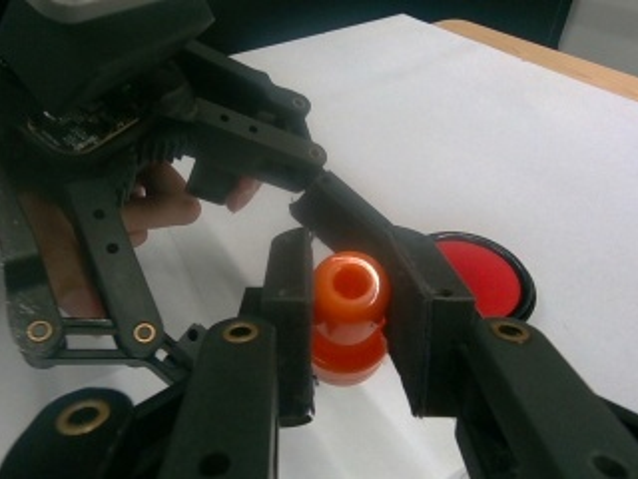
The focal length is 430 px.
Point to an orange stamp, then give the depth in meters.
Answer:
(347,316), 0.090 meters

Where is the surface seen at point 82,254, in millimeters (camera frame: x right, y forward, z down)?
(-62, 111, 4)

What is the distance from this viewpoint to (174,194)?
0.18 meters

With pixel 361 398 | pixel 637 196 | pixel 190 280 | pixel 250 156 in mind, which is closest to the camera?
pixel 250 156

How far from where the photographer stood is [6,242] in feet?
0.32

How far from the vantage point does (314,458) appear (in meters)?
0.17

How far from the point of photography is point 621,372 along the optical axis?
0.19 metres

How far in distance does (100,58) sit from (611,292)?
9.62 inches

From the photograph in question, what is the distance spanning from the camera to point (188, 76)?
149 millimetres

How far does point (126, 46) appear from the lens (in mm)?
97

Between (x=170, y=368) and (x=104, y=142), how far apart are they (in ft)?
0.21

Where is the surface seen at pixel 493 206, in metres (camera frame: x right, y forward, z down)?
(0.110, 0.276, -0.021)

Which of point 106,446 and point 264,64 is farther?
point 264,64

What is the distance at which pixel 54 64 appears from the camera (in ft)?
0.30

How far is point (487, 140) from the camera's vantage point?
0.33m

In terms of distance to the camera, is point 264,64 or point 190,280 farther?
point 264,64

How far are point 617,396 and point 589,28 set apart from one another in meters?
1.73

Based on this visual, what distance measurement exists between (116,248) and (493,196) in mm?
241
